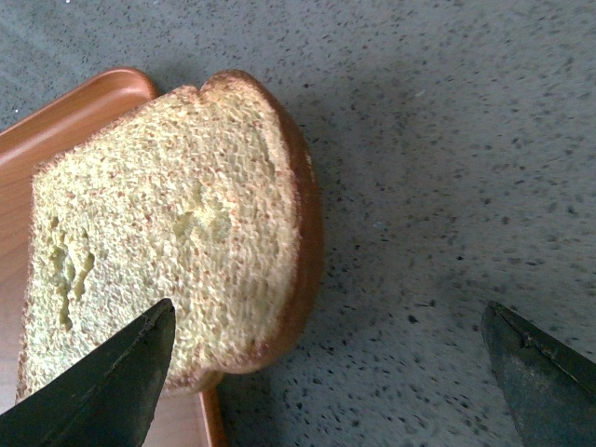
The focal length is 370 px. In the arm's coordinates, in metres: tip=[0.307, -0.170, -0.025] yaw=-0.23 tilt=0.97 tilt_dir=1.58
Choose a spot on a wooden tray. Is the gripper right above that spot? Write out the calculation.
Wooden tray: at (187, 421)
Spot straight below the gripper: (354, 330)
Gap right in the picture ≈ -0.067 m
Gap up in the picture ≈ -0.032 m
Picture right, in the arm's axes = (cos(yaw), sin(yaw)) = (cos(-0.23), sin(-0.23)) = (0.974, -0.228)
Picture up, in the arm's axes = (-sin(yaw), cos(yaw)) = (0.228, 0.974)
Move = gap right × picture right + gap up × picture up = -0.067 × (0.974, -0.228) + (-0.032) × (0.228, 0.974) = (-0.073, -0.016) m
New position = tip + move = (0.307, -0.170) + (-0.073, -0.016) = (0.234, -0.186) m
Length of the move = √((-0.073)² + (-0.016)²) = 0.075 m
Lined up (within 0.02 m)? 0.075 ≥ 0.02, so no
